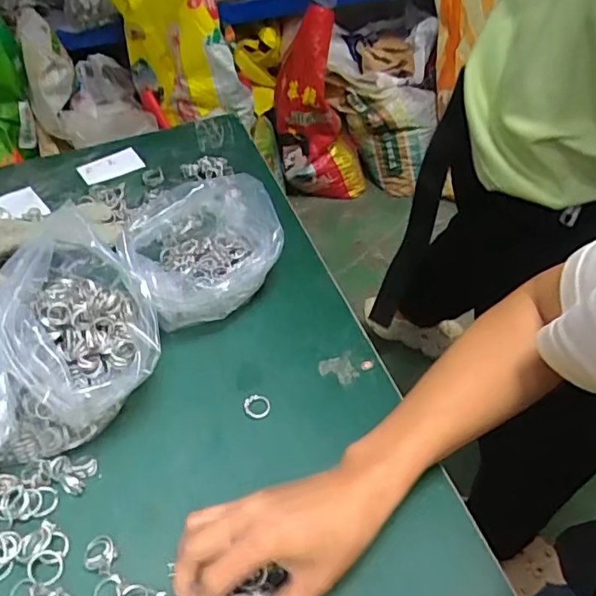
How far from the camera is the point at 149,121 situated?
1579 mm

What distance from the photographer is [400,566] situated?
1.245ft

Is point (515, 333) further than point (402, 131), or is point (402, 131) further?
point (402, 131)

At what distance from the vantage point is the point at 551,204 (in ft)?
1.702

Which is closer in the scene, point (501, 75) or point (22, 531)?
point (22, 531)

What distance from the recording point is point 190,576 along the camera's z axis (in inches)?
13.28

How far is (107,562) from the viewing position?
14.85 inches

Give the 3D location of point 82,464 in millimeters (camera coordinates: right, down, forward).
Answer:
(-163, 126, 429)

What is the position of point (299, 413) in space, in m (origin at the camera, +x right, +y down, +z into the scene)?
(0.001, 0.093, 0.455)

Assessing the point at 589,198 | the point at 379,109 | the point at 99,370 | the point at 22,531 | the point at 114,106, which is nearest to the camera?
the point at 22,531

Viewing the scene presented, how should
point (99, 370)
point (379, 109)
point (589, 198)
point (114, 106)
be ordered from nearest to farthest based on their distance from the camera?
point (99, 370), point (589, 198), point (114, 106), point (379, 109)

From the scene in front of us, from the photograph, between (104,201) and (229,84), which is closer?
(104,201)

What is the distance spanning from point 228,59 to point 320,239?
1.863ft

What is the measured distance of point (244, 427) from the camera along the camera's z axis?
1.478ft

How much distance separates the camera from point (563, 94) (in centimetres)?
46.5

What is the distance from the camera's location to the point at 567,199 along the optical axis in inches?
19.99

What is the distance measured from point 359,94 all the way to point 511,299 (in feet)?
4.907

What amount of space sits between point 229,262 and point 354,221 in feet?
4.227

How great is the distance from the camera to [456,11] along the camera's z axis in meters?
1.749

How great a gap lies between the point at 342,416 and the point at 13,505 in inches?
9.85

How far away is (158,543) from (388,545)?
0.159 metres

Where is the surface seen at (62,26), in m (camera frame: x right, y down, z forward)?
(-0.675, -0.781, 1.617)

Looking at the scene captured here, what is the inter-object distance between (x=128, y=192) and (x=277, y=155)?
1.179m
